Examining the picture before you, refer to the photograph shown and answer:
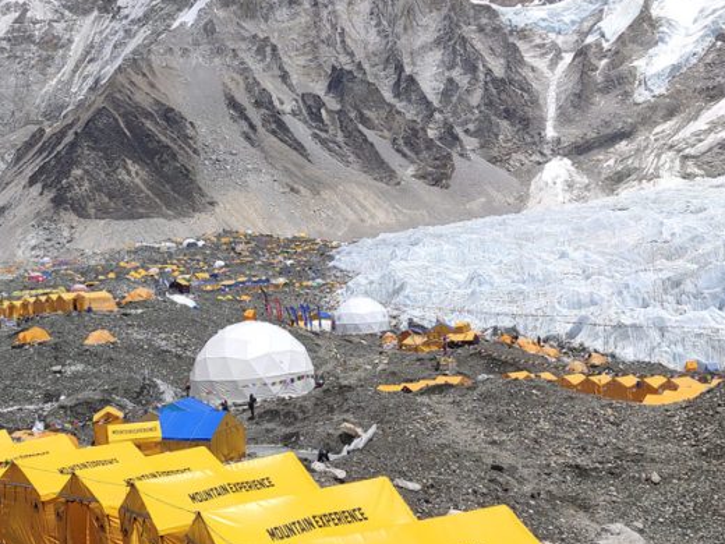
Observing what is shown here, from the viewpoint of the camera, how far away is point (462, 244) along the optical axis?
6651 centimetres

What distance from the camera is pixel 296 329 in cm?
4293

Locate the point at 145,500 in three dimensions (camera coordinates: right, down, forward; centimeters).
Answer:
(-283, 298, 1198)

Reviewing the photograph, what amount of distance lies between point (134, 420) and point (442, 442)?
31.9ft

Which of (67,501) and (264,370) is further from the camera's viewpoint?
(264,370)

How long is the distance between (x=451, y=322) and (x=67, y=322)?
19.1 metres

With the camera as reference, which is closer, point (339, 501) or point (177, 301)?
point (339, 501)

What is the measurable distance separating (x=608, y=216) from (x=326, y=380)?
42666 millimetres

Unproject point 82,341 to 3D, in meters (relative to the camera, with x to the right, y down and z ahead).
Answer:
(-10.67, 2.66, 34.77)

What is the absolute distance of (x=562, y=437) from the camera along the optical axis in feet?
63.9

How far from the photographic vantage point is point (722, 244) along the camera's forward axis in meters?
50.3

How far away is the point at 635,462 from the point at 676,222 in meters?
44.8

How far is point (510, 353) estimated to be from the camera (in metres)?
34.7

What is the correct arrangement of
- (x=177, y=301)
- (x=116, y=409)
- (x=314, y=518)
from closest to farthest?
(x=314, y=518)
(x=116, y=409)
(x=177, y=301)

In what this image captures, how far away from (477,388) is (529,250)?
3864cm

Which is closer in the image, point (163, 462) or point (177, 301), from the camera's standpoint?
point (163, 462)

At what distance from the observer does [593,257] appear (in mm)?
55926

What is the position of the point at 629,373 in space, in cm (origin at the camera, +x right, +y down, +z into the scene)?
(933, 358, 3440)

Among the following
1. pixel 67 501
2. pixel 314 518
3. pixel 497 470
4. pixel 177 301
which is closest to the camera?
pixel 314 518

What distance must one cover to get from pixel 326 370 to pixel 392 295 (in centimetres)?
2341

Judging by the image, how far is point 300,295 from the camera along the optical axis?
58.0 metres

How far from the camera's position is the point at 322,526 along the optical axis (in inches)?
439

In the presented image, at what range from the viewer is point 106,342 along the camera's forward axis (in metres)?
34.9
